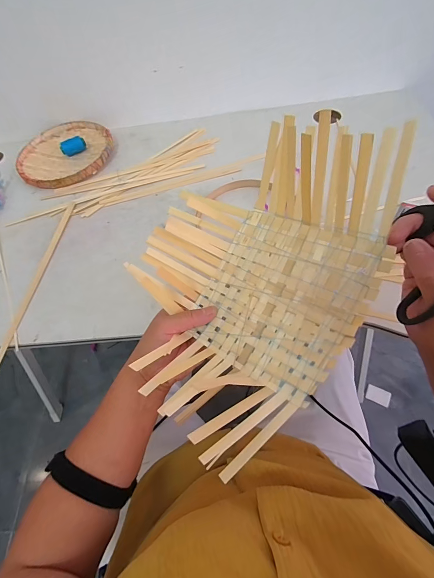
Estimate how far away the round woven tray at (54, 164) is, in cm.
66.4
